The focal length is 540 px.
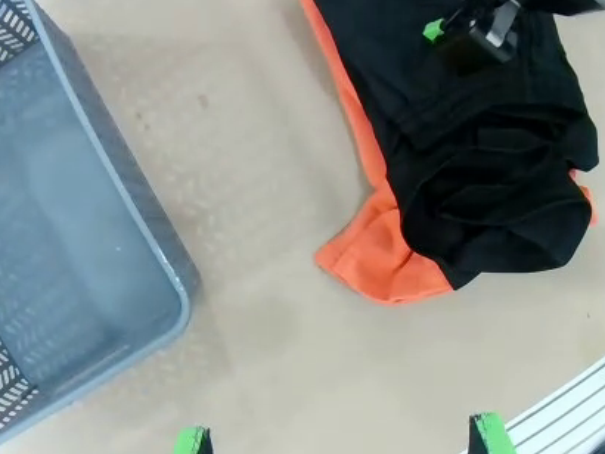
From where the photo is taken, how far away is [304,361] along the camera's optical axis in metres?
0.47

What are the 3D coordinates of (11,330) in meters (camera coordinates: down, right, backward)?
(0.092, -0.277, -0.446)

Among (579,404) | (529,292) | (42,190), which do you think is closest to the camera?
(42,190)

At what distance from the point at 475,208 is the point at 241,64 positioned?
23.5 cm

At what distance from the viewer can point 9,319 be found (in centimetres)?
44.6

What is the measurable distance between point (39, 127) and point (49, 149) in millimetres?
24

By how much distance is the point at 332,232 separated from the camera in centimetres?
46.2

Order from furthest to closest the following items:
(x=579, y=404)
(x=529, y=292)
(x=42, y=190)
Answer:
(x=579, y=404)
(x=529, y=292)
(x=42, y=190)

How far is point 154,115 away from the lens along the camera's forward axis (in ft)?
1.48

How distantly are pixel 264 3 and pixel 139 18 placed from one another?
0.376ft

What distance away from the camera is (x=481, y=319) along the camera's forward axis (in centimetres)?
47.2

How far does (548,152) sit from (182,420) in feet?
1.28

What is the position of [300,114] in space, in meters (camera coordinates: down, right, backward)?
(-0.098, -0.003, -0.458)

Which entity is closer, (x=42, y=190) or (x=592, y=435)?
(x=42, y=190)

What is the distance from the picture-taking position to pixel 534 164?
1.229 ft

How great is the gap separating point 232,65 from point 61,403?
1.009 feet

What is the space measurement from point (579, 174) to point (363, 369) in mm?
282

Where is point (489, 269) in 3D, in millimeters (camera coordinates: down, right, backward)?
(30, 139, -381)

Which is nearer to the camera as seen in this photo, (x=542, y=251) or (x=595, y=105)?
(x=542, y=251)

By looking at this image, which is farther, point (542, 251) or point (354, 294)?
point (354, 294)

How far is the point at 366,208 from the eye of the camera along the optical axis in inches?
17.73

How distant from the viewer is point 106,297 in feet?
1.47

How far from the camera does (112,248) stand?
1.473 ft
